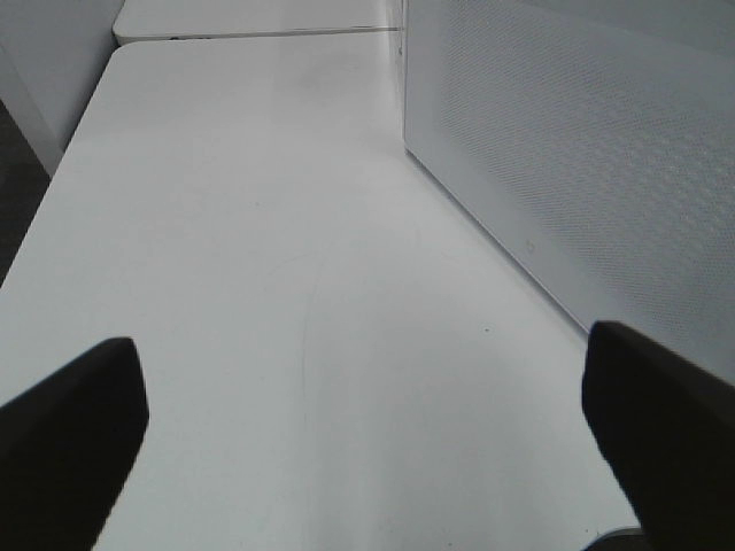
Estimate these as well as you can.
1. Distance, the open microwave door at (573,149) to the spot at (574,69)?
49 mm
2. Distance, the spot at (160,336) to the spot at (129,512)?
124 mm
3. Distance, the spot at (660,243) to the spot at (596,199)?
46 mm
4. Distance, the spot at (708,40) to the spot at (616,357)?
201 mm
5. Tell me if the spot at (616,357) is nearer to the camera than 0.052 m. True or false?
false
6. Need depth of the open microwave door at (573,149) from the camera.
343 mm
